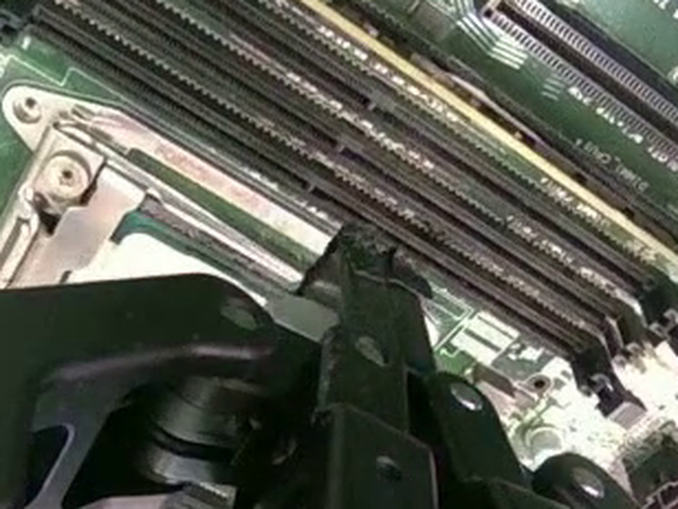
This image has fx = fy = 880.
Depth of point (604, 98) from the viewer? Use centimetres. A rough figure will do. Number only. 16
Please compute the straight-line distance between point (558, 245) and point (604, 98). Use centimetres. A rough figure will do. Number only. 3
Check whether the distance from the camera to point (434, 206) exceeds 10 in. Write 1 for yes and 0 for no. 0
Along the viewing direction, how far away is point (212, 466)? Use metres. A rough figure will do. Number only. 0.11
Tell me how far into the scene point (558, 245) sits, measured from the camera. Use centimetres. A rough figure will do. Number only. 18
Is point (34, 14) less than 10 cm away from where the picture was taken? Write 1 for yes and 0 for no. 0
